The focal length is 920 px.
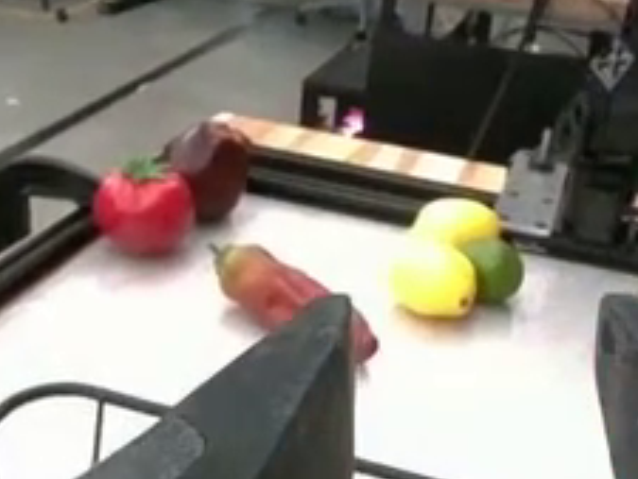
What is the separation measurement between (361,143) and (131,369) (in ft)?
1.380

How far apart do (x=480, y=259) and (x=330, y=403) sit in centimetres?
56.5

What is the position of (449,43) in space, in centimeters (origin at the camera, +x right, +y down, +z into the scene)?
(27.1, -40.5, 186.4)

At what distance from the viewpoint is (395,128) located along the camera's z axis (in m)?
1.958

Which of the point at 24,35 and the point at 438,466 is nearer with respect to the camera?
the point at 438,466

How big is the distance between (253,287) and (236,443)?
0.524m

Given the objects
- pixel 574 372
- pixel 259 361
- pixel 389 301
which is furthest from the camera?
pixel 389 301

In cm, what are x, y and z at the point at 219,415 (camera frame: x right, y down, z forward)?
(-0.8, 1.4, 7.5)

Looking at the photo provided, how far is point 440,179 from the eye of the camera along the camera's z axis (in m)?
0.830

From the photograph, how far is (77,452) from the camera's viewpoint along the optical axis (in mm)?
488

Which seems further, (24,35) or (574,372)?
(24,35)

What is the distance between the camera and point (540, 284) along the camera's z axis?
0.688 meters

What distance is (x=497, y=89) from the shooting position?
1818 millimetres

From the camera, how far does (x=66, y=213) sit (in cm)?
69.2

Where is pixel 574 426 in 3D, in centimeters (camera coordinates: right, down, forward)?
(15.2, 11.1, 54.1)

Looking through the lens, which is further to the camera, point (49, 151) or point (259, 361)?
point (49, 151)

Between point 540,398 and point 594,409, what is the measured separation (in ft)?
0.109

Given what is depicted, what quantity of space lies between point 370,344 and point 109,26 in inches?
149.13

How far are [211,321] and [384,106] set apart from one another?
141.5cm

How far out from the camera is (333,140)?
0.907 metres

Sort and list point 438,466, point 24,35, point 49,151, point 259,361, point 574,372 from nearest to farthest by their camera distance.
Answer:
point 259,361 → point 438,466 → point 574,372 → point 49,151 → point 24,35

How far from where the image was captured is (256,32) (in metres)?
4.203

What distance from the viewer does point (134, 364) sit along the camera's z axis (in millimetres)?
562
